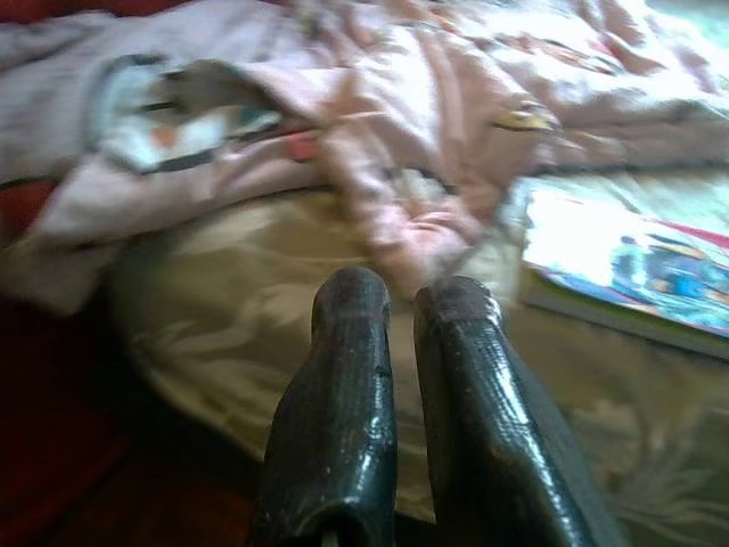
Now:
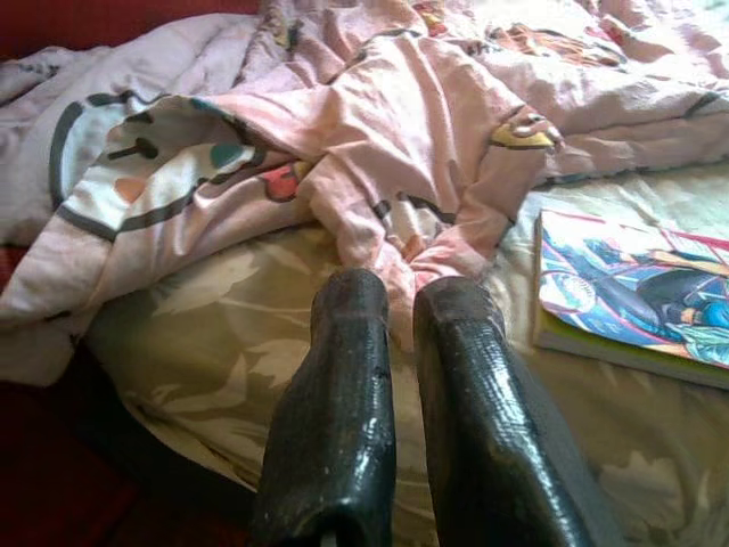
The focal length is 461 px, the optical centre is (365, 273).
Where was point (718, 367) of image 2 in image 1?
[682, 325]
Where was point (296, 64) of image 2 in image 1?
[317, 49]
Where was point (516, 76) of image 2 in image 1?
[520, 72]
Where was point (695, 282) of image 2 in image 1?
[670, 260]
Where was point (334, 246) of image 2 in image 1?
[344, 204]
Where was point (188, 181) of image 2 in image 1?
[217, 136]
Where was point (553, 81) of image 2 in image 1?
[554, 79]
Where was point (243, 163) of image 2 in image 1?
[267, 125]
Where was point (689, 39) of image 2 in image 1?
[683, 58]
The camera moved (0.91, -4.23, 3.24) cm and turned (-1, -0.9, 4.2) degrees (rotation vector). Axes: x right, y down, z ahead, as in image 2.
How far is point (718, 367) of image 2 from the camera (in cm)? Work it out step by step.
Same point in image 1: (682, 325)
Lens distortion: small
Without the rotation = (682, 325) rotated by (1, 0.9, -4.2) degrees = (695, 294)
Parallax in y = 294 - 367 = -73 px
Pixels from centre = 294 - 273 = 21 px
Depth = (focal length × move down - pixels from centre × move ahead) / parallax = (461 × (-4.23) - 21 × 3.24) / (-73) = (-1950.03 - 68.04) / (-73) = -2018.07 / (-73) = 27.6 cm
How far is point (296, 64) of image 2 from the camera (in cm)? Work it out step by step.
Same point in image 1: (317, 49)
Lens distortion: small
Without the rotation = (317, 49) rotated by (1, 0.9, -4.2) degrees = (307, 43)
Parallax in y = 43 - 64 = -21 px
Pixels from centre = 43 - 273 = -230 px
Depth = (focal length × move down - pixels from centre × move ahead) / parallax = (461 × (-4.23) - (-230) × 3.24) / (-21) = (-1950.03 - (-745.2)) / (-21) = -1204.83 / (-21) = 57.4 cm
